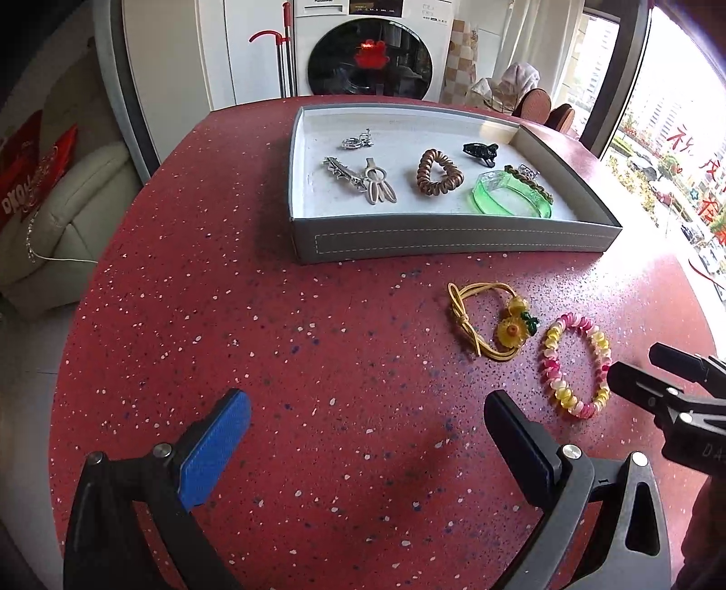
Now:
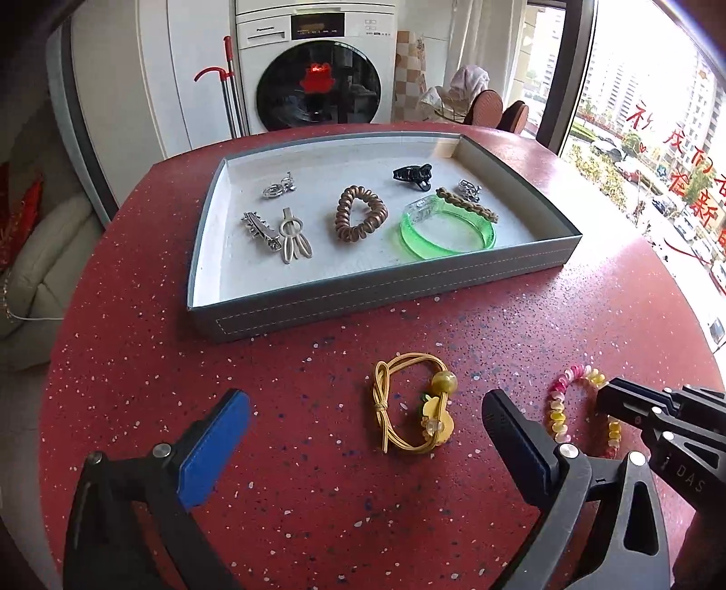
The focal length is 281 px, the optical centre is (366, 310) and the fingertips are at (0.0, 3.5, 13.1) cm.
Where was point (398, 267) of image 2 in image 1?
[478, 216]
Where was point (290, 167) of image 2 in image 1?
[366, 126]
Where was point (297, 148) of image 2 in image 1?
[371, 110]
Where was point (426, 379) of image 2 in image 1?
[500, 307]
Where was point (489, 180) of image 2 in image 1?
[543, 169]
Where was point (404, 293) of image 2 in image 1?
[480, 244]
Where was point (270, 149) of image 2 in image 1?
[344, 106]
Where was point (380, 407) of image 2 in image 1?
[464, 319]
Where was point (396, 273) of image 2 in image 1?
[477, 221]
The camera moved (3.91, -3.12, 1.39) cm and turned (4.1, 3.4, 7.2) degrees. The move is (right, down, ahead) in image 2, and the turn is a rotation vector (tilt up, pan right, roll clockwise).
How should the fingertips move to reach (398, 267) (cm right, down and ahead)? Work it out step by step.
Same point in image 1: (478, 216)
Lens distortion: too large to triangulate
Estimated depth ≈ 14.4 cm
Right of the camera = (x - centre x) · depth / focal length = (398 - 366) · 14.4 / 281 = 1.6 cm
Down from the camera = (y - centre y) · depth / focal length = (267 - 310) · 14.4 / 281 = -2.2 cm
Offset = (right, down, depth) - fingertips = (1.6, -2.2, 14.4) - (0.0, 3.5, 13.1) = (1.6, -5.7, 1.3) cm
Between the fingers? no
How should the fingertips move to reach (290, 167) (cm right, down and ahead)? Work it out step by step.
Same point in image 1: (366, 126)
Lens distortion: too large to triangulate
Estimated depth ≈ 27.0 cm
Right of the camera ≈ -8.3 cm
Down from the camera ≈ -15.6 cm
Offset = (right, down, depth) - fingertips = (-8.3, -15.6, 27.0) - (0.0, 3.5, 13.1) = (-8.3, -19.1, 13.9) cm
Between the fingers? no
